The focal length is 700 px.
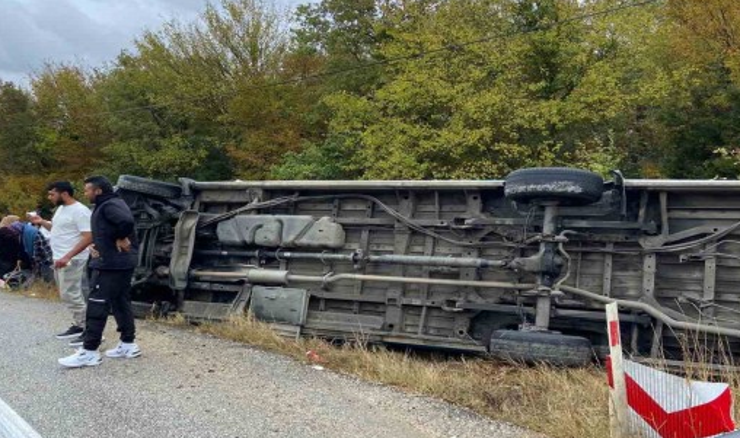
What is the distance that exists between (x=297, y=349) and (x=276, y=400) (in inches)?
64.3

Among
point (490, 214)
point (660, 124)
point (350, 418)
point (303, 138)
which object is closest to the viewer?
point (350, 418)

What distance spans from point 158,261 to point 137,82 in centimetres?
3045

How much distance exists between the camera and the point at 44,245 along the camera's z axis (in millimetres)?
11987

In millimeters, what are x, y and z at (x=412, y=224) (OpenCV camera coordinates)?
(437, 61, 7337)

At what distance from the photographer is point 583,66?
22.5 m

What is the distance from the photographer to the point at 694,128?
1009 inches

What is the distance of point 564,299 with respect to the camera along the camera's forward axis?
6.54m

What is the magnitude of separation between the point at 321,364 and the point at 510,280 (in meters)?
2.02

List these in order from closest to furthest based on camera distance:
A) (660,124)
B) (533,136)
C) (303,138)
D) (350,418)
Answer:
1. (350,418)
2. (533,136)
3. (660,124)
4. (303,138)

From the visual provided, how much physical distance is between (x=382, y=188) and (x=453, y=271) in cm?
118

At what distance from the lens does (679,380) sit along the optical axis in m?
4.27

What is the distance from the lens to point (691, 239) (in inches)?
253

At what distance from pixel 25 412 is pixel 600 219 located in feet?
16.8

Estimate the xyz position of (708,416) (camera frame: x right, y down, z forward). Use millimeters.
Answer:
(1925, 1134, 4178)

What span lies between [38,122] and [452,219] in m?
38.9

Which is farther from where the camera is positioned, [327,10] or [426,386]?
[327,10]

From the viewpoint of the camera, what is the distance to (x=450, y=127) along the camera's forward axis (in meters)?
21.7

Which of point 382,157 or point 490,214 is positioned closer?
point 490,214

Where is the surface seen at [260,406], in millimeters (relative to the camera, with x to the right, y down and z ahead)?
(-772, 1317, 4836)

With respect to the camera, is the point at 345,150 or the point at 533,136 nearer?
the point at 533,136

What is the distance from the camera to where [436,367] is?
6.21 m

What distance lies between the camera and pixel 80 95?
133 feet
